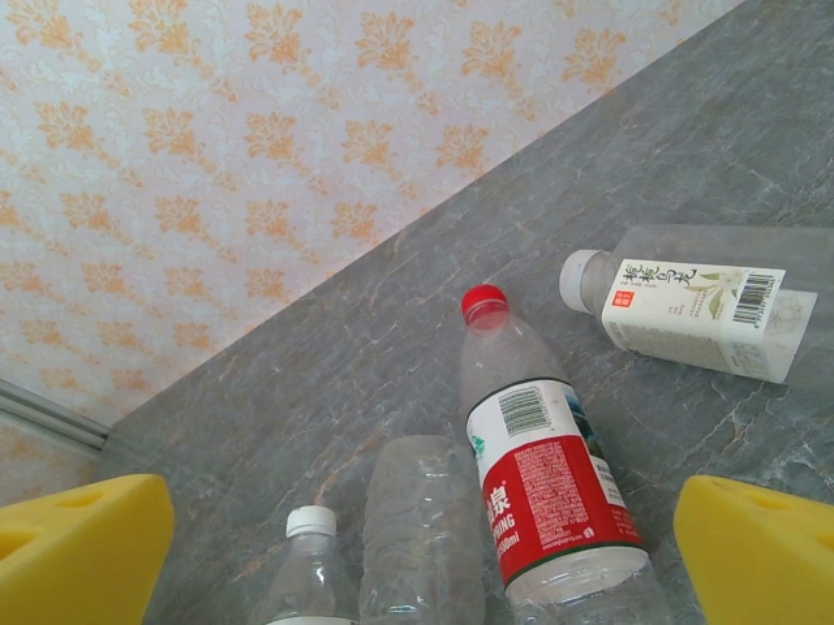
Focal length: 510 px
**Question:** If someone pokes the right side of the white-labelled bottle at pixel (722, 298) from the camera's perspective, does it slide closer or farther with respect to the white-capped bottle at pixel (314, 591)?
**Answer:** closer

**Question:** Quick one, camera's view: which side of the red-and-white label at pixel (554, 501) is farther from the gripper, right or left?
**Answer:** right

**Question:** From the wrist camera's view, if the gripper slides right, is it moving toward or away from the red-and-white label at pixel (554, 501)?
**Answer:** toward

**Question:** If you scatter-plot the objects' pixel coordinates on matplotlib's default y-up axes without inverting them, which of the white-labelled bottle at pixel (722, 298) or the red-and-white label at pixel (554, 501) is plotted higher?
**Answer:** the red-and-white label

